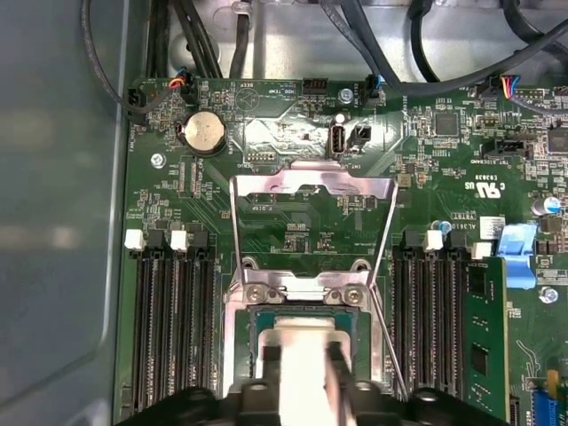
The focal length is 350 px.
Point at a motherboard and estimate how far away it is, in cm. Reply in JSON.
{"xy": [316, 204], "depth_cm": 17.6}
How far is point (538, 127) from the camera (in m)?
0.179
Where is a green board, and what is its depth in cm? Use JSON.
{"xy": [427, 141], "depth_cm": 17.9}
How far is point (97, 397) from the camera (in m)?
0.157
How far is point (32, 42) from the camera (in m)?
0.113
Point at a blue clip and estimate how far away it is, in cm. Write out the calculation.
Pixel: (516, 248)
Endpoints: (516, 224), (516, 287)
Size in the image = 287 - 224 = 63 px
Actual size: about 3.0 cm
Depth = focal length * actual size / size in the image = 350 * 3.0 / 63 = 16.7 cm
